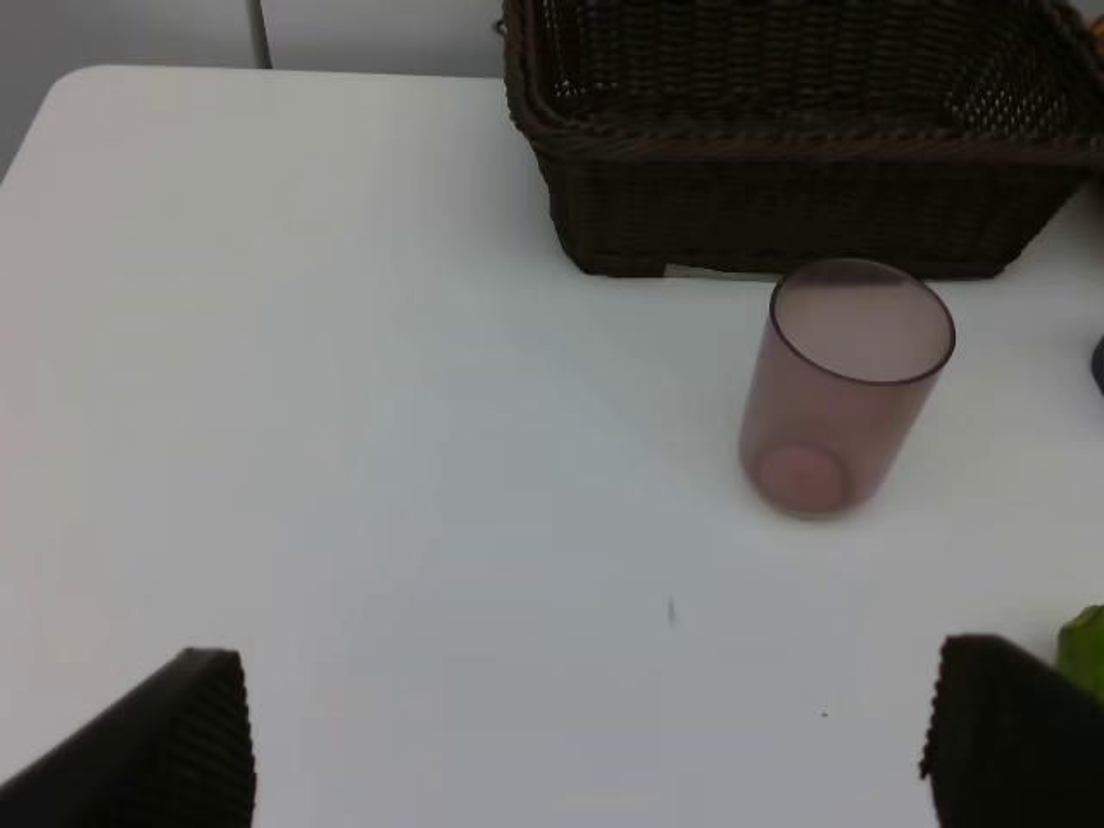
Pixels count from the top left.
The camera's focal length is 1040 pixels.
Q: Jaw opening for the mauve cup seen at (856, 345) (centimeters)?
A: About 6.3 cm across.
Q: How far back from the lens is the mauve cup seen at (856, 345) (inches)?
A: It's 16.7 in away.
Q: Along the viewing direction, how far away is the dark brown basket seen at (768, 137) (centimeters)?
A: About 45.9 cm.
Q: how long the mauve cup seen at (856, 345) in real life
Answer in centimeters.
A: It's about 10.6 cm long.
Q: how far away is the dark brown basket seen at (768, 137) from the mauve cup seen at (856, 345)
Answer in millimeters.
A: Straight line: 104 mm.
